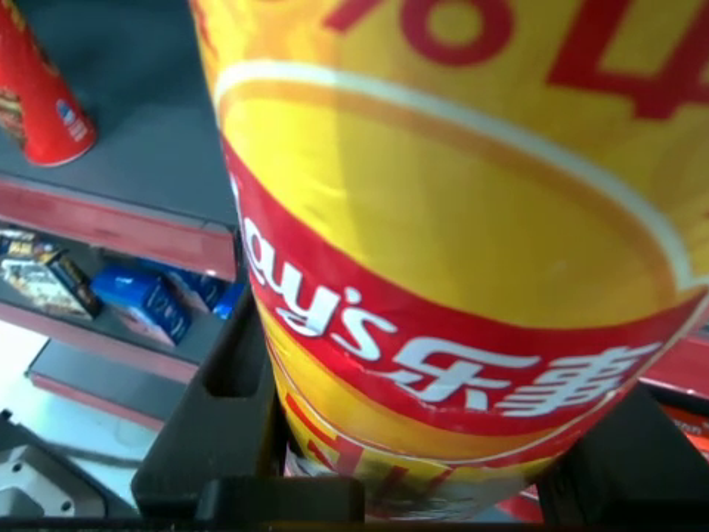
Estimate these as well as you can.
From the camera's point of view, which is nearer: the surface at (240, 426) or the surface at (393, 222)?
The surface at (393, 222).
The surface at (67, 432) — depth?
128.2 cm.
closer one? the surface at (204, 319) / the surface at (55, 384)
The surface at (204, 319).
How far away does the surface at (213, 475) sit from the point where this was shot?
7.2 cm.
Distance of the surface at (548, 442) from the lens?
6.9 cm.
Kindly provide the distance between the surface at (213, 475) and the surface at (204, 319).
71.7 cm.
